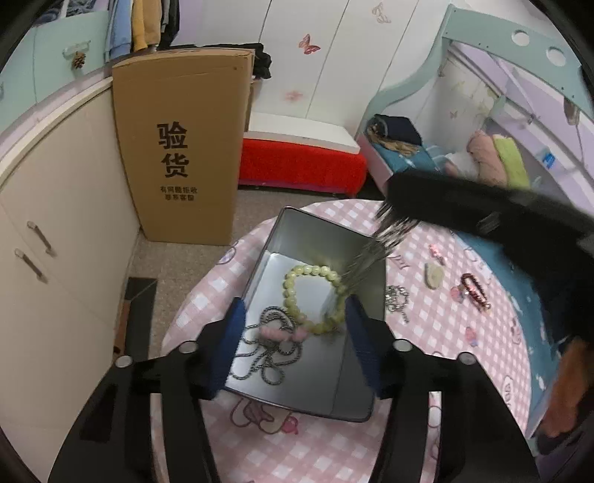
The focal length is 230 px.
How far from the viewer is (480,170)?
3.499 feet

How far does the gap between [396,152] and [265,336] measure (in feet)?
4.626

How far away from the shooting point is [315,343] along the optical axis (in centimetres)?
18.9

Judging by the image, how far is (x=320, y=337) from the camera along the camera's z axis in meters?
0.193

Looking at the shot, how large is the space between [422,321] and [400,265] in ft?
0.259

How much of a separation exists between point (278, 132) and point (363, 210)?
964 mm

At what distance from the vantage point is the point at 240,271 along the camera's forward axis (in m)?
0.216

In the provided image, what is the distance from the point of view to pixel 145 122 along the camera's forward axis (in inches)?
21.03

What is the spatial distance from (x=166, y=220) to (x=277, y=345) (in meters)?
0.914

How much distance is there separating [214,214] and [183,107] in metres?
0.480

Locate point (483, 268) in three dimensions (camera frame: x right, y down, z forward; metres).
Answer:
(0.361, 0.039, 0.322)

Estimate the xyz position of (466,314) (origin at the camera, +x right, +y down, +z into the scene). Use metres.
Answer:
(0.246, 0.096, 0.247)

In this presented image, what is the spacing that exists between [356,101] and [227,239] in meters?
1.173

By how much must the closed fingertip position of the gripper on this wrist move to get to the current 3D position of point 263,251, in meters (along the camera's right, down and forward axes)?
(-0.020, -0.032, 0.025)

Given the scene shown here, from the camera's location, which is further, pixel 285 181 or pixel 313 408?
pixel 285 181

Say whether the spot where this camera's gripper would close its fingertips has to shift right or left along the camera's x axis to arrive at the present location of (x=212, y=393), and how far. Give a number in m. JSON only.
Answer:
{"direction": "left", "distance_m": 0.027}

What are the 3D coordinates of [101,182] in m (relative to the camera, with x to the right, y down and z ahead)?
(-0.619, -0.208, 0.526)

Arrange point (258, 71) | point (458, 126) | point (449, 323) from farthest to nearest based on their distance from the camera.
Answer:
point (458, 126) → point (258, 71) → point (449, 323)

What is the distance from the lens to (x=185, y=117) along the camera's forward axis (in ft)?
1.844

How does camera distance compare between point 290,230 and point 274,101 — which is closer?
point 290,230

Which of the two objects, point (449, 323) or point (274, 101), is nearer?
point (449, 323)

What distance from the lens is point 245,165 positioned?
1.135 meters

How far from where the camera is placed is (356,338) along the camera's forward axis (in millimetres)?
94

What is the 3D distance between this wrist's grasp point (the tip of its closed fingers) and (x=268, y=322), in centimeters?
7.0

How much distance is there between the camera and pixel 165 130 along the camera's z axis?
579mm

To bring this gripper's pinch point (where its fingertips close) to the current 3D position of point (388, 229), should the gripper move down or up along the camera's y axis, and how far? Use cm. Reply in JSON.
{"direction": "up", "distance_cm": 4.2}

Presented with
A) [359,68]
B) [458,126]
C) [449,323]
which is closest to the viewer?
[449,323]
